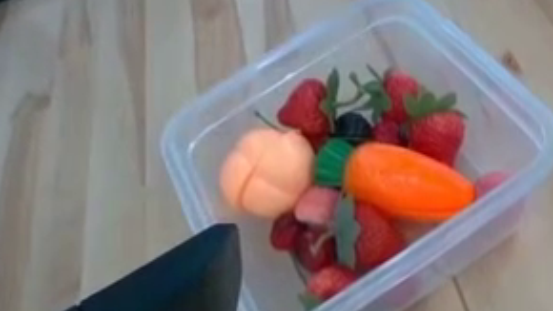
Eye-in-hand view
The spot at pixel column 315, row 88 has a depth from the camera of 36 cm.
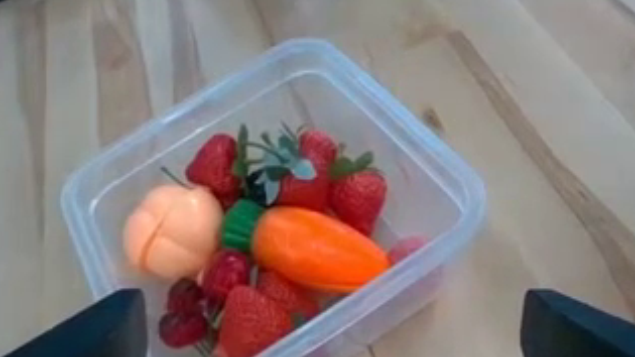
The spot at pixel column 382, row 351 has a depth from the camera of 31 cm.
